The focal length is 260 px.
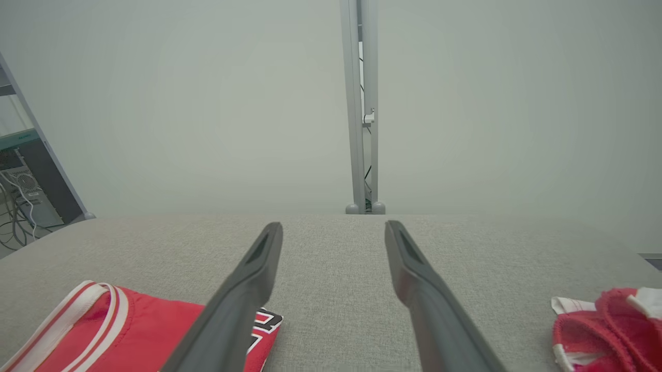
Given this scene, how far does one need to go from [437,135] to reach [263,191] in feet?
1.674

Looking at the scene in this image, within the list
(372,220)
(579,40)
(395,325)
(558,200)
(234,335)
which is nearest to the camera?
(234,335)

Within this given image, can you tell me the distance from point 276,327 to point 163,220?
43.3cm

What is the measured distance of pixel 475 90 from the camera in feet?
1.891

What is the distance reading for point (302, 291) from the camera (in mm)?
291

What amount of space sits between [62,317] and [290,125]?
57.4 cm

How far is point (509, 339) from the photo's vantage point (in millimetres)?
223

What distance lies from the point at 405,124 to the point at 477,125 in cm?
16.9

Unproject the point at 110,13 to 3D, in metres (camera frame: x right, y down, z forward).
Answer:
(-0.547, -0.481, 0.601)

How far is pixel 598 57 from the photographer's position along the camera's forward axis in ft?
1.639

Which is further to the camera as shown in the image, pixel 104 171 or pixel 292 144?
pixel 104 171

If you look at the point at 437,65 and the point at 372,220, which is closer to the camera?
the point at 372,220

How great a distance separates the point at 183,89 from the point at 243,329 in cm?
78.5

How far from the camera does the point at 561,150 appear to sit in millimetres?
596

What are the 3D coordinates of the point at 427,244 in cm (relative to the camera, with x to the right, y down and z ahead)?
(13.6, 5.3, 35.5)

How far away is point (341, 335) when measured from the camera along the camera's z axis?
0.786 feet

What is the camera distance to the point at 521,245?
1.111ft

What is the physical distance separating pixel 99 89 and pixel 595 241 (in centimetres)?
114.3

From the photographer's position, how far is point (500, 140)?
61.4 centimetres

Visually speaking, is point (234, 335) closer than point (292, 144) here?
Yes

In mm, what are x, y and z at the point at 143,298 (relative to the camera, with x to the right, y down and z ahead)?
(-202, 100, 270)

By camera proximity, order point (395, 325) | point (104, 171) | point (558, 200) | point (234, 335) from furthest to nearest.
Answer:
point (104, 171), point (558, 200), point (395, 325), point (234, 335)

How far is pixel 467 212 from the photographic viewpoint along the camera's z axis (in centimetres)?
71.4
